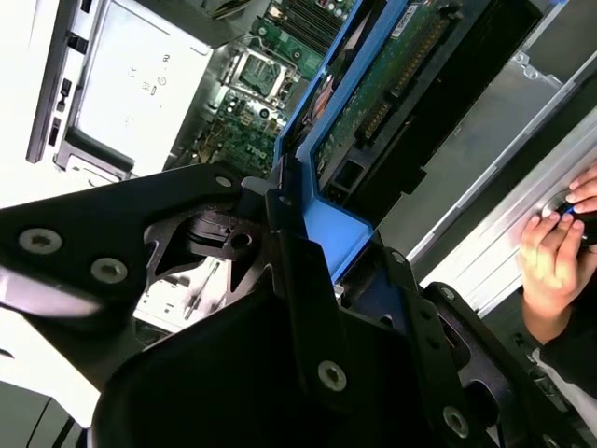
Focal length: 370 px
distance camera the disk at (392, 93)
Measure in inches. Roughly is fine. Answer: 5
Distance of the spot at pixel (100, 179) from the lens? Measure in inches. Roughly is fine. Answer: 12
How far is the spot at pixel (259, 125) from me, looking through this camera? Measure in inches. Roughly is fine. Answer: 17
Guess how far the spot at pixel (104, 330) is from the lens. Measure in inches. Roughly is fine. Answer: 3
